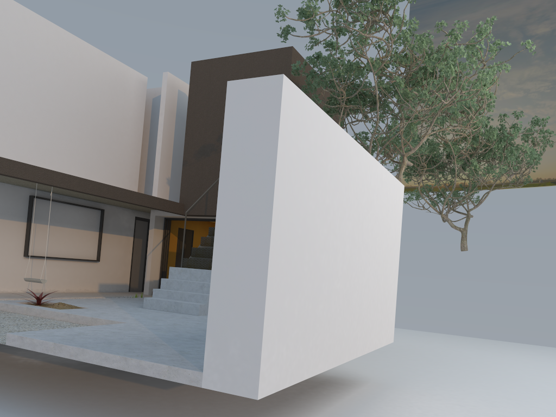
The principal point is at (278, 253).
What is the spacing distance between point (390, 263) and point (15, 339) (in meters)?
4.68

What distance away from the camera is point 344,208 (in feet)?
15.9

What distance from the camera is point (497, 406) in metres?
6.35

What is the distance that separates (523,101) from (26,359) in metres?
19.2

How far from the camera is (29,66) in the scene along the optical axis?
9.87 meters

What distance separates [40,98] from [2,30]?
1.38 metres

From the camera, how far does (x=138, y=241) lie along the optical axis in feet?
42.8

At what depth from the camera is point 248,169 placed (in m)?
3.57

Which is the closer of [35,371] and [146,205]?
[35,371]

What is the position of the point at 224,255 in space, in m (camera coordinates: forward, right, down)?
(3.62, -0.40, 0.01)

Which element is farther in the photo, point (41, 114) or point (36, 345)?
point (41, 114)

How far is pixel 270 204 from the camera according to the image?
11.4ft

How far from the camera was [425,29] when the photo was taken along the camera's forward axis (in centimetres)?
2147

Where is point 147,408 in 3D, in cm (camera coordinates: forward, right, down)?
(512, -139, 165)

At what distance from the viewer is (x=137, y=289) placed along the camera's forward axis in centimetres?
1310

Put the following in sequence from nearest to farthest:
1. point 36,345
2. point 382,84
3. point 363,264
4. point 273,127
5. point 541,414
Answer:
point 273,127
point 36,345
point 363,264
point 541,414
point 382,84

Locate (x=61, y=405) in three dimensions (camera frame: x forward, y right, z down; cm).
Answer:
(498, -225, 157)

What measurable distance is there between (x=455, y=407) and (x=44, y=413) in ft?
15.7

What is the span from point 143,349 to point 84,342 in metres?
0.62

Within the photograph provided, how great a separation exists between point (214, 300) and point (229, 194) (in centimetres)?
81

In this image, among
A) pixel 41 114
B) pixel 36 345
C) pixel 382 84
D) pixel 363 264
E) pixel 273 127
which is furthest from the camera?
pixel 41 114

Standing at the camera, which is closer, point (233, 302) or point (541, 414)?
point (233, 302)

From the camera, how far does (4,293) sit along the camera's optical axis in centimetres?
952
